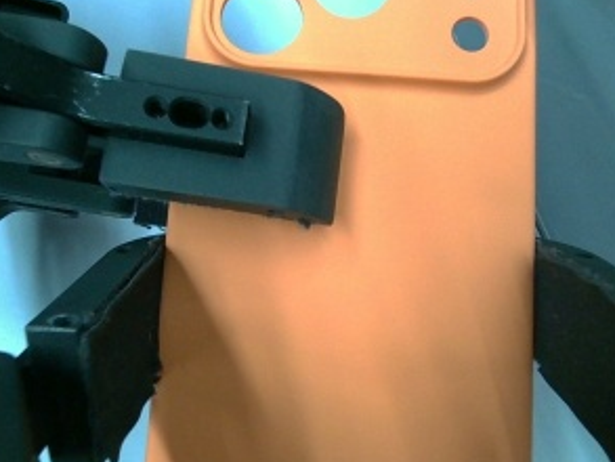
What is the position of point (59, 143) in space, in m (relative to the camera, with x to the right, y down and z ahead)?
(-0.038, -0.013, 0.069)

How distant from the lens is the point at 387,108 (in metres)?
0.082

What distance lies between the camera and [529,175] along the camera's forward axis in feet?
0.271

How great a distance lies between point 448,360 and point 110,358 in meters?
0.054

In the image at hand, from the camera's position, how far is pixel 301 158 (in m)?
0.079

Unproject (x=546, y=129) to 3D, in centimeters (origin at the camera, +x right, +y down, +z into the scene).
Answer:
(8.3, -3.5, 15.9)

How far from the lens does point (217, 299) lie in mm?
81

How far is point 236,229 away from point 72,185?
0.164 feet

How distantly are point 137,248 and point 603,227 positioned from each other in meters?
0.147

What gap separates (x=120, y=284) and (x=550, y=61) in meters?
0.165

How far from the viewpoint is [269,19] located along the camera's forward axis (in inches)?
7.06

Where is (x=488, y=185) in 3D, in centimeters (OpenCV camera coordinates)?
(3.2, -0.8, 8.2)

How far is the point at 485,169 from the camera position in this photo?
8.2cm

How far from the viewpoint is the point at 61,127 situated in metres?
0.069

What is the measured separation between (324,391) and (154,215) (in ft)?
0.178

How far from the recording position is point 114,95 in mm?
71

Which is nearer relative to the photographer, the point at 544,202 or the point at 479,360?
the point at 479,360

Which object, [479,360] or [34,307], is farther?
[34,307]

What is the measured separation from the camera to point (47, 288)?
162 millimetres

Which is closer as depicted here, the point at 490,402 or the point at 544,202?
the point at 490,402

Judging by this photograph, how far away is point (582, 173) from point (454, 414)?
11.5cm
